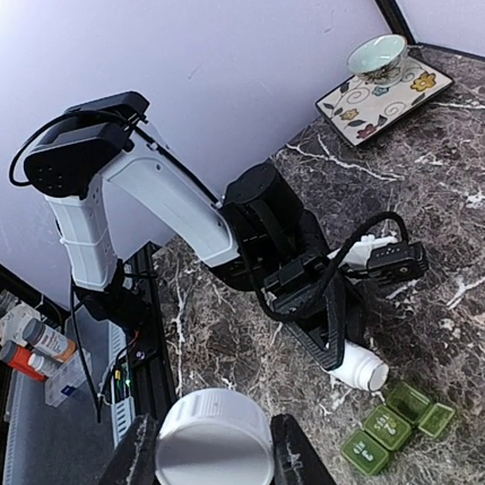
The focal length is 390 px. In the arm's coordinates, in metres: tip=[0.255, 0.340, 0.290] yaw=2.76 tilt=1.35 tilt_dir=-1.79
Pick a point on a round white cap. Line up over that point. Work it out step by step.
Round white cap: pixel (214, 460)
Spot straight below the gripper: (213, 432)
Offset right in the picture: about 0.007 m
Offset up in the picture: about -0.011 m
Picture right, in the arm's axes = (cos(yaw), sin(yaw)) = (cos(2.76), sin(2.76)) = (-0.928, 0.372)
Picture up, in the arm's axes = (-sin(yaw), cos(yaw)) = (-0.372, -0.928)
Move = offset right * picture right + offset up * picture up = 0.007 * (-0.928, 0.372) + (-0.011) * (-0.372, -0.928) = (-0.002, 0.013) m
Target = tip + move = (0.255, 0.340) + (-0.002, 0.013) = (0.253, 0.353) m
Distance to move = sqrt((-0.002)^2 + 0.013^2) = 0.013 m
Lined up before moving (within 0.02 m)? 0.013 < 0.02, so yes
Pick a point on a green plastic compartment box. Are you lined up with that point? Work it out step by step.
Green plastic compartment box: pixel (362, 450)
Spot straight below the gripper: (213, 432)
Offset right in the picture: about -0.031 m (measured in the arm's xy plane; from this camera angle, the point appears right of the landing spot)
Offset up in the picture: about 0.055 m (measured in the arm's xy plane; from this camera angle, the point appears below the landing spot)
Picture right, in the arm's axes = (cos(yaw), sin(yaw)) = (cos(2.76), sin(2.76)) = (-0.928, 0.372)
Picture up, in the arm's axes = (-sin(yaw), cos(yaw)) = (-0.372, -0.928)
Move = offset right * picture right + offset up * picture up = -0.031 * (-0.928, 0.372) + 0.055 * (-0.372, -0.928) = (0.008, -0.063) m
Target = tip + move = (0.255, 0.340) + (0.008, -0.063) = (0.263, 0.277) m
Distance to move = sqrt(0.008^2 + (-0.063)^2) = 0.064 m
Lined up (within 0.02 m)? 0.064 >= 0.02, so no
